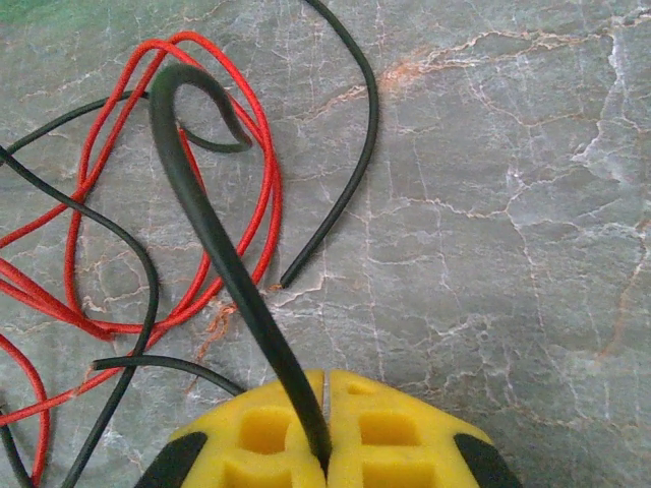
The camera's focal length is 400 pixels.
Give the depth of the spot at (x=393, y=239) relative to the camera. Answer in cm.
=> It's 12.2 centimetres away.
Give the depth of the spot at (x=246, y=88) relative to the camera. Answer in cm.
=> It's 14.0 centimetres away.
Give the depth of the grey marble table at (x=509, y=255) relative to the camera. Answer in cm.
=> It's 10.9 centimetres away.
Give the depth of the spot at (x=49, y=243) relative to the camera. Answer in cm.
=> It's 18.0 centimetres away.
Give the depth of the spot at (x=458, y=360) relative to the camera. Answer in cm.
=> It's 10.7 centimetres away.
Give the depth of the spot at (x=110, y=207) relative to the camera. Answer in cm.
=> It's 17.1 centimetres away.
